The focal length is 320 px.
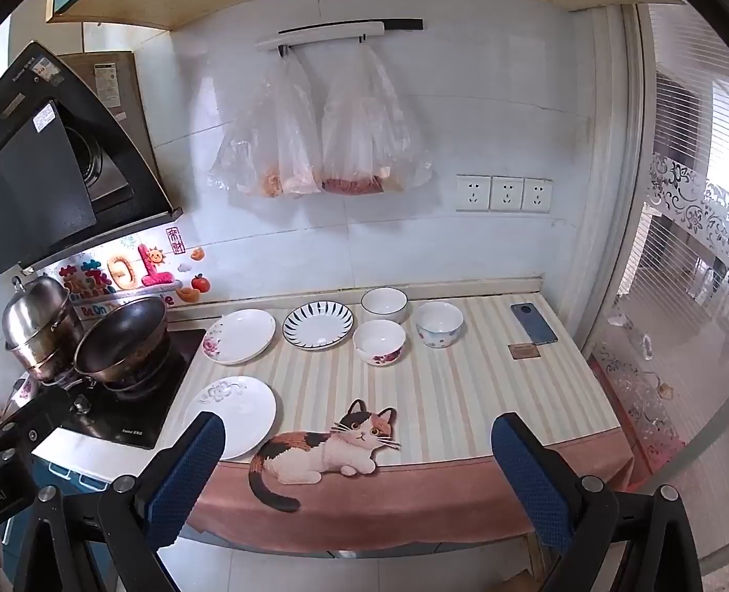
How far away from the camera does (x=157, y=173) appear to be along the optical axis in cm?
62.9

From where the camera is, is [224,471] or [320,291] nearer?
[224,471]

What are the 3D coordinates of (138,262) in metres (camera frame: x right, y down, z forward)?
(-0.667, -0.115, 0.776)

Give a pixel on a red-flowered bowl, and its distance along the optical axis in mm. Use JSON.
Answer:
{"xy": [379, 342], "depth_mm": 720}

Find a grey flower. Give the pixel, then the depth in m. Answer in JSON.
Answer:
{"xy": [223, 390], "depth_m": 0.628}

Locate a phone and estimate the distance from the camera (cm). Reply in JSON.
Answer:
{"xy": [534, 323], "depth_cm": 73.5}

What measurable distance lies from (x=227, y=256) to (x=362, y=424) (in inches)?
21.46

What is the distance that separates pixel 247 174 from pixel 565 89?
74.2 cm

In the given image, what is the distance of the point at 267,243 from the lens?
77.1 centimetres

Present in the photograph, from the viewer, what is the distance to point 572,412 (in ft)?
1.686

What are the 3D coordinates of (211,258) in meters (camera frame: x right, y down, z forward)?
(-0.407, -0.108, 0.786)

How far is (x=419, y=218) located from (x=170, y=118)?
64.4cm

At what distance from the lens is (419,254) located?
2.626ft

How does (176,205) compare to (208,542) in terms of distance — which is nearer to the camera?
(176,205)

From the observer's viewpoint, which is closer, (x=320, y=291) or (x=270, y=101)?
(x=270, y=101)

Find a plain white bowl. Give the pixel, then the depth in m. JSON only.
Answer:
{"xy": [385, 304], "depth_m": 0.823}

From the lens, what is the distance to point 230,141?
0.547 m

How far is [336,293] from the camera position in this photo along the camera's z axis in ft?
2.813

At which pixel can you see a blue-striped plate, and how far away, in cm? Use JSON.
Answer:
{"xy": [318, 325], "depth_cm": 80.8}

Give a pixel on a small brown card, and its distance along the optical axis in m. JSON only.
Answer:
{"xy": [525, 350], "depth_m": 0.671}

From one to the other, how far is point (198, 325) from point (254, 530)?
0.600 m

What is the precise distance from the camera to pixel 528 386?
1.918 ft

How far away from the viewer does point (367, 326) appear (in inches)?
28.57
